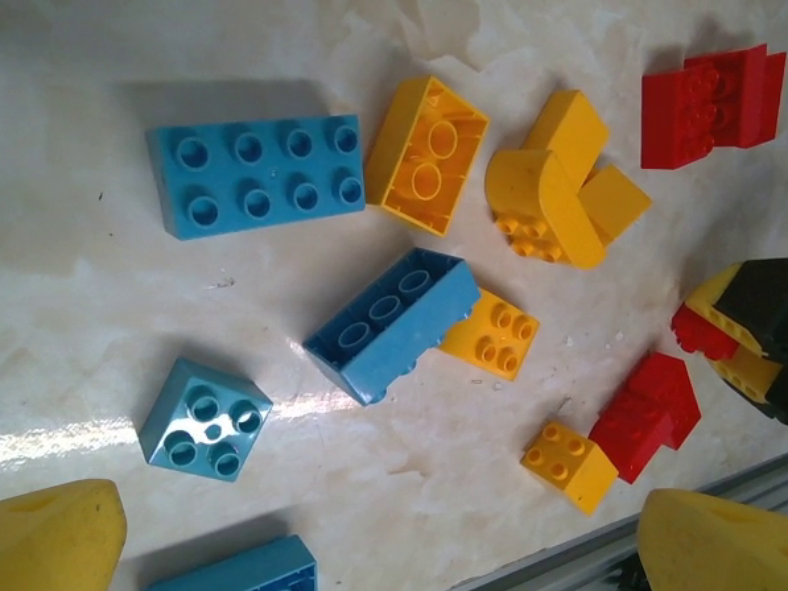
Would nudging the blue brick at column 247, row 174 a little to the right in the camera's view make the gap between the blue brick at column 247, row 174 and the gripper smaller or larger?
smaller
If you slide a sheet of paper down over the printed photo from its top edge, which of the larger blue lego at column 259, row 590 or the blue brick at column 247, row 174 gets hidden first?
the blue brick
Should someone push the blue brick at column 247, row 174 leftward, as the camera sees it, to bring it within the gripper's reach?
no
